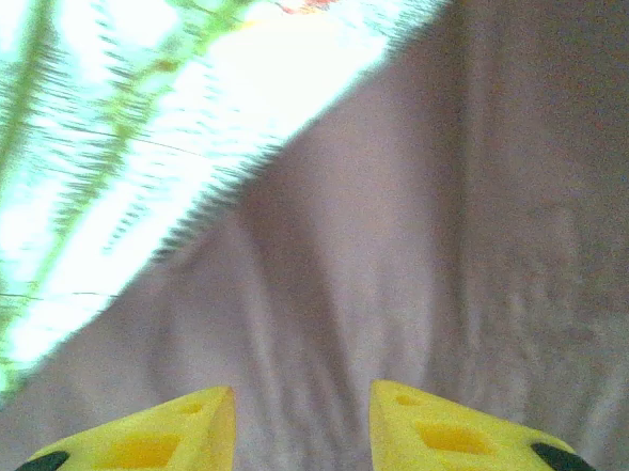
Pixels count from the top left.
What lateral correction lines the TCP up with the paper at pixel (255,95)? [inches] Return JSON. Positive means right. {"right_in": -0.7}
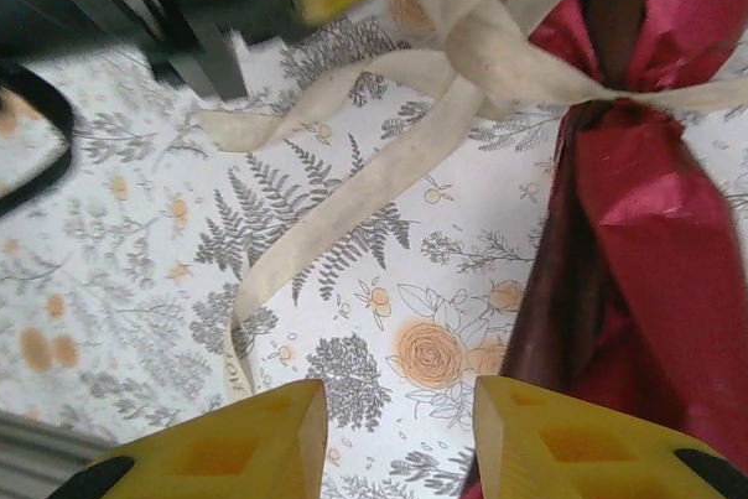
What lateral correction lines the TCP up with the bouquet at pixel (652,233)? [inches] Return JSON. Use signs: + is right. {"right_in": 3.2}
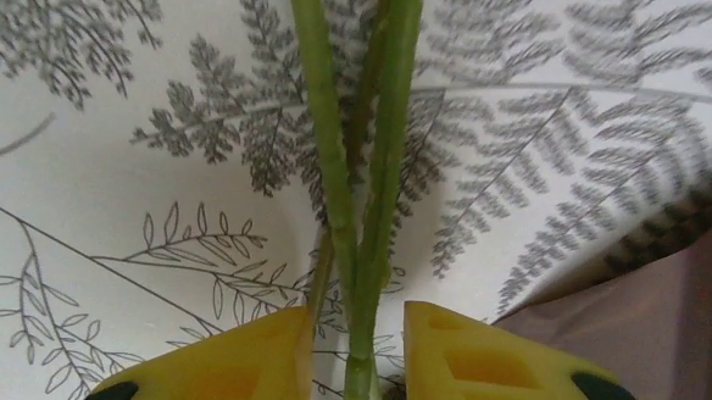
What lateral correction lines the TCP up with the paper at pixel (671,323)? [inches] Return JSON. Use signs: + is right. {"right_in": 2.6}
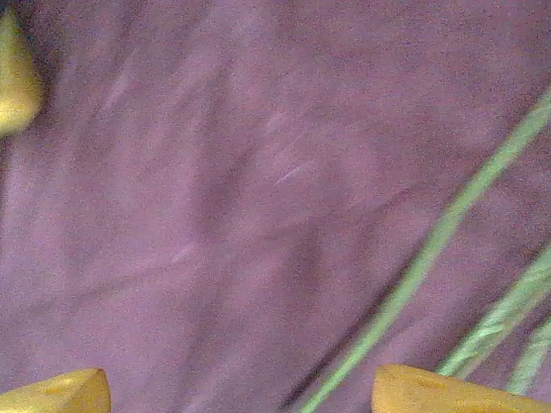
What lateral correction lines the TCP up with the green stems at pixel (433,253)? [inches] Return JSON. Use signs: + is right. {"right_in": 4.0}
